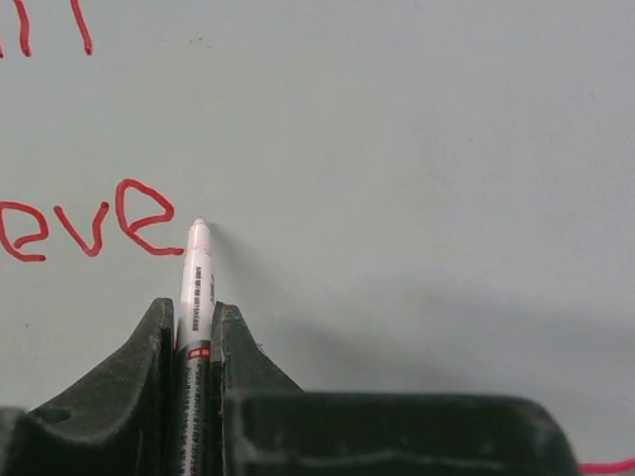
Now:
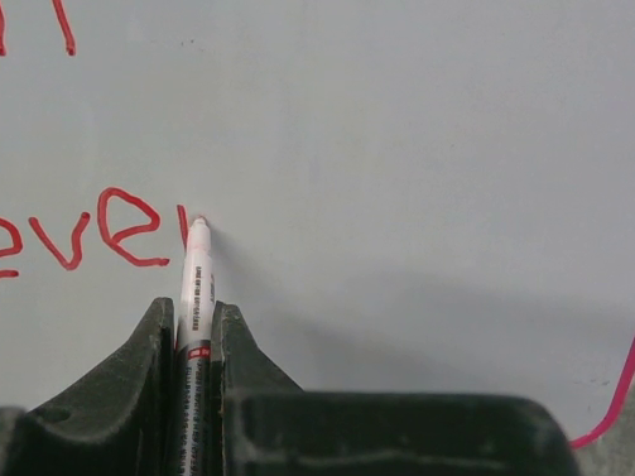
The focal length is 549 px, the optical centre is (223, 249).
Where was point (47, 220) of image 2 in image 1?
[70, 208]
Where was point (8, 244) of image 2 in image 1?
[36, 230]
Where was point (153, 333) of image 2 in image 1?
on the gripper
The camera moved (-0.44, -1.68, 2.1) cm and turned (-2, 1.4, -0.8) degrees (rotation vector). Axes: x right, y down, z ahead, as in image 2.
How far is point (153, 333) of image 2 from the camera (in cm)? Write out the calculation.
In image 1: it moves with the camera, so can't triangulate
Estimated depth ≈ 12.3 cm
